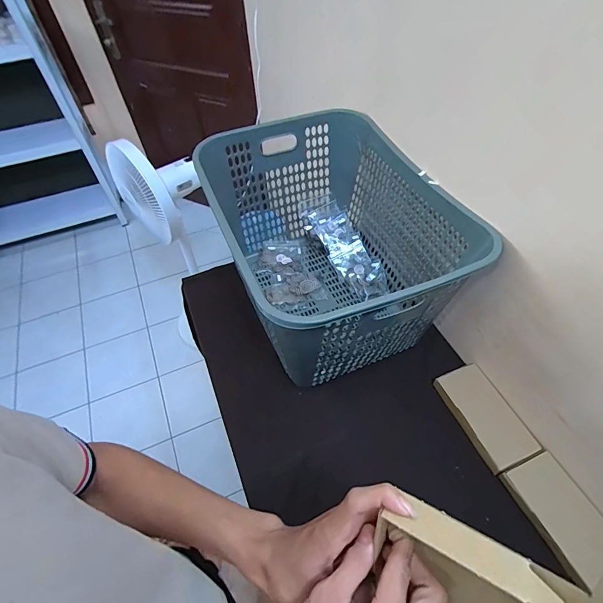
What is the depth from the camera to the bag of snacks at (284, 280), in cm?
99.5
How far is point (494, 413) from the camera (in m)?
0.72
